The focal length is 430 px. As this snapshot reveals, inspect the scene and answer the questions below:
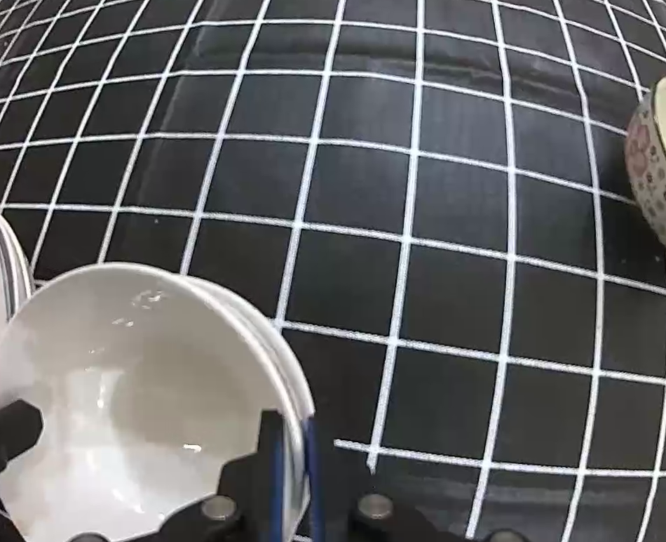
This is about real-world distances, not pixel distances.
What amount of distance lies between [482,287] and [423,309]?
30 mm

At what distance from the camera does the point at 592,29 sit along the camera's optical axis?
232 mm

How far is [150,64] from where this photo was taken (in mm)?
240

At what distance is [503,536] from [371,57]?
0.237 metres

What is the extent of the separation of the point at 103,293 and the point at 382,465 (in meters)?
0.130

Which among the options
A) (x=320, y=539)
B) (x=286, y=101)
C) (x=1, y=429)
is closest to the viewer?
(x=320, y=539)

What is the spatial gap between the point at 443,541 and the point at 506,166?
18.5cm

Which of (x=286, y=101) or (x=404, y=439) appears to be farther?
(x=286, y=101)

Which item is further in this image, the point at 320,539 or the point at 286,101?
the point at 286,101

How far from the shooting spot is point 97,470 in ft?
0.428

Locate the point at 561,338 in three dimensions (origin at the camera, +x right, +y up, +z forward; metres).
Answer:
(0.107, -0.029, 0.178)

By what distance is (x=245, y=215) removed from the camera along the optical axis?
0.204 metres

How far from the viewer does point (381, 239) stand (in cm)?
19.6

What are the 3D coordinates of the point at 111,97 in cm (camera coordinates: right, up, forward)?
(-14.0, 11.6, 23.5)

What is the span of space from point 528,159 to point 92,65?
0.288 metres

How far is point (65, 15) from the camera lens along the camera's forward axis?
0.274 metres

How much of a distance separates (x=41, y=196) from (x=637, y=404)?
354 mm

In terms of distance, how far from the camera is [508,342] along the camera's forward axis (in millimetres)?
179

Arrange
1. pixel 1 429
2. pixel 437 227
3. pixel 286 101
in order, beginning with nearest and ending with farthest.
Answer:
pixel 1 429
pixel 437 227
pixel 286 101

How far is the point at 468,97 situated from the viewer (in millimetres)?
216

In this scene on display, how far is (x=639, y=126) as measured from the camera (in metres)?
0.162

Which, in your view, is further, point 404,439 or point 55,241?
point 55,241

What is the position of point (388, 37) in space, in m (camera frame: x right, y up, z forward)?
(0.036, 0.141, 0.231)
